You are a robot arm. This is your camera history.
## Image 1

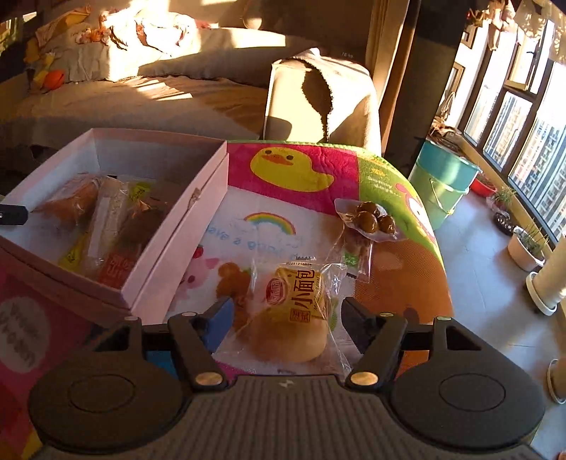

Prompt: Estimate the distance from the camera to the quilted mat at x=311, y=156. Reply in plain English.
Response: 41.5 centimeters, roughly.

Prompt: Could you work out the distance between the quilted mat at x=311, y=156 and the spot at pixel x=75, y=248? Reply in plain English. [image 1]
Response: The distance is about 35.9 centimeters.

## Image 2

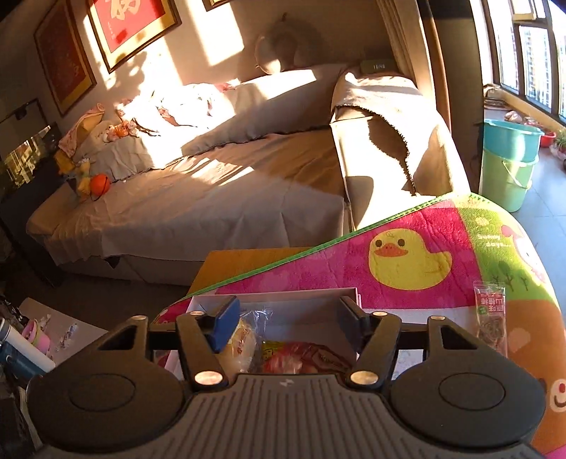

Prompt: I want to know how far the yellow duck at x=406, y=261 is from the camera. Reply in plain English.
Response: Estimated at 34.0 centimeters.

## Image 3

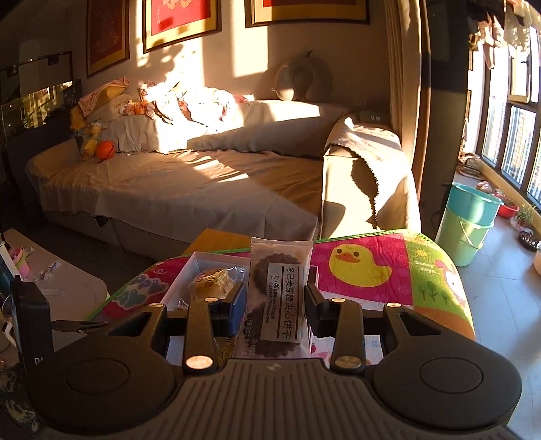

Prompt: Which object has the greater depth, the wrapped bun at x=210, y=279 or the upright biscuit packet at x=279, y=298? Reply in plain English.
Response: My answer is the wrapped bun.

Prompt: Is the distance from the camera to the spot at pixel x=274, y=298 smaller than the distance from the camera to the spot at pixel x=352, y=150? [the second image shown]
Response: yes

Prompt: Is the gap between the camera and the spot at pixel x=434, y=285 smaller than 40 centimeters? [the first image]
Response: yes

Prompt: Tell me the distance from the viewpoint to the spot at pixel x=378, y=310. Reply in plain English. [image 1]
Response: 21.8 centimeters, roughly.

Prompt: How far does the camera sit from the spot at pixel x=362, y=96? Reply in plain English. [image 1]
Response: Roughly 52.4 centimeters from the viewpoint.

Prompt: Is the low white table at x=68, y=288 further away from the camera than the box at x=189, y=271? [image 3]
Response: yes

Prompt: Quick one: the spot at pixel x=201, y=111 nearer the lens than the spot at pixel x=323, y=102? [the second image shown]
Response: no

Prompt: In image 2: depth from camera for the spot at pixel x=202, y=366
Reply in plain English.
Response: Its depth is about 6.0 centimeters.

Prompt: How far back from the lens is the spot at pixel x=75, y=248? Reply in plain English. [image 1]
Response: The depth is 18.3 centimeters.

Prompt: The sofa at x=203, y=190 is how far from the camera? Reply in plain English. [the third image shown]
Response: Around 94.9 centimeters.

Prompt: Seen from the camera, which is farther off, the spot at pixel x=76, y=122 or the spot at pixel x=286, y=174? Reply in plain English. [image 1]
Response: The more distant is the spot at pixel x=76, y=122.

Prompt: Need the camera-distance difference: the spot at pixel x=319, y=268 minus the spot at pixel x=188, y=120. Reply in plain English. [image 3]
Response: Something like -93.0 centimeters.

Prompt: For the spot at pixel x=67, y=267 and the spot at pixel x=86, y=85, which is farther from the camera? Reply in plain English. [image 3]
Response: The spot at pixel x=86, y=85.

